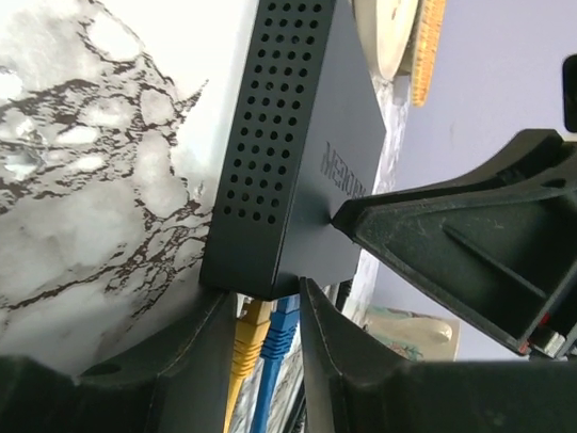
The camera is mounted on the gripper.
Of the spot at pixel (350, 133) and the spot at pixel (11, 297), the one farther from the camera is the spot at pixel (350, 133).
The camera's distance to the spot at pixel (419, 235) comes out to 6.4 in.
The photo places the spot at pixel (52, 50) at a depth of 2.7 in.
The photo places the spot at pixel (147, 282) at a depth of 4.2 in.
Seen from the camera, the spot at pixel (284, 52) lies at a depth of 5.1 in.
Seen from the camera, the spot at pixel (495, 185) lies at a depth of 7.4 in.
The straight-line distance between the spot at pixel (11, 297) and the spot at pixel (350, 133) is 5.5 in.
